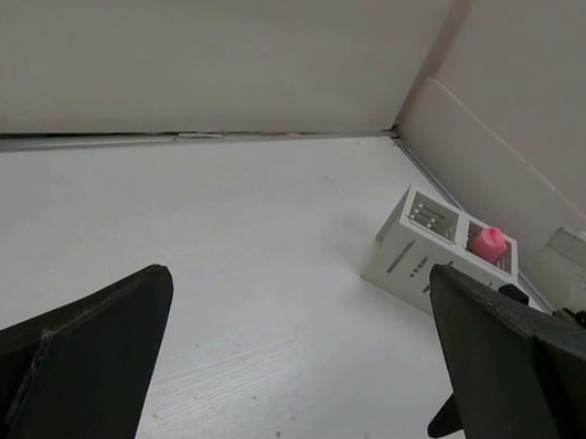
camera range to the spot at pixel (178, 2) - 612 mm.
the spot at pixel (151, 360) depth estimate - 136 mm.
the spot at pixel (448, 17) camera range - 890 mm.
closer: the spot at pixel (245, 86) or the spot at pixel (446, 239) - The spot at pixel (446, 239).
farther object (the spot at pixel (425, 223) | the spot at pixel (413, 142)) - The spot at pixel (413, 142).
